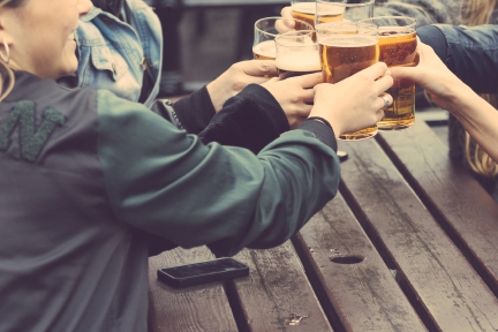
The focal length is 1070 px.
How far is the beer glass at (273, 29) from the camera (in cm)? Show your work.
Opposite edges: (253, 36), (312, 36)
True size: about 11.5 cm
Size in pixels = 312 - 253 = 59 px
Depth = focal length * true size / size in pixels = 1070 * 11.5 / 59 = 208.6 cm
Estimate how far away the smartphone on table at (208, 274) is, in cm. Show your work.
Opposite edges: (159, 280), (247, 265)
True size: about 15.5 cm
Size in pixels = sqrt((247 - 159)^2 + (280 - 265)^2) = 89 px
Depth = focal length * true size / size in pixels = 1070 * 15.5 / 89 = 186.3 cm
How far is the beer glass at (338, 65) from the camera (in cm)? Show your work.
Opposite edges: (344, 20), (360, 139)
True size: about 20.8 cm
Size in pixels = sqrt((360 - 344)^2 + (139 - 20)^2) = 120 px
Depth = focal length * true size / size in pixels = 1070 * 20.8 / 120 = 185.5 cm
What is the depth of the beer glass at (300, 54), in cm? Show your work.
Opposite edges: (297, 30), (297, 75)
True size: about 8.2 cm
Size in pixels = 75 - 30 = 45 px
Depth = focal length * true size / size in pixels = 1070 * 8.2 / 45 = 195.0 cm
